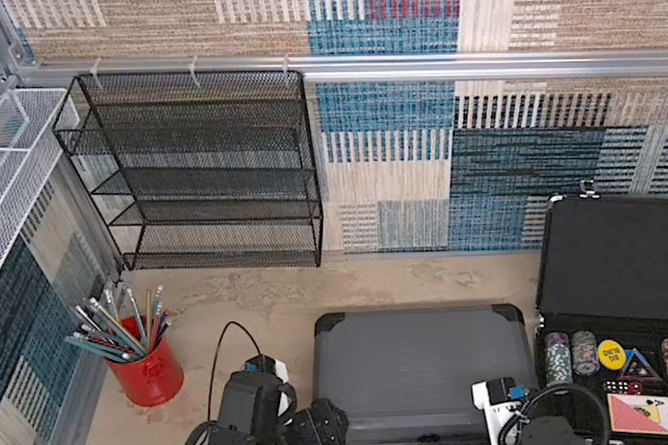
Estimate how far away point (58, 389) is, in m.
1.09
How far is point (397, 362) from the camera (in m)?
0.94
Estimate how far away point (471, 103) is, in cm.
103.8
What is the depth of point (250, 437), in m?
0.68
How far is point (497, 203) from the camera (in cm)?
119.3
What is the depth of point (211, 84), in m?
0.95
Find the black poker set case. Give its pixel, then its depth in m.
(642, 290), 1.059 m
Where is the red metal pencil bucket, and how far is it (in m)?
(153, 379), 0.978 m
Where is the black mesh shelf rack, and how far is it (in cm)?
(196, 162), 110.9 cm
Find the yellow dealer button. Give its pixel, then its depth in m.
(611, 355), 1.053 m
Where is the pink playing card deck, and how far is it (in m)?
(648, 414), 0.983 m
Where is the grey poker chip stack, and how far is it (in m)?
(583, 343), 1.050 m
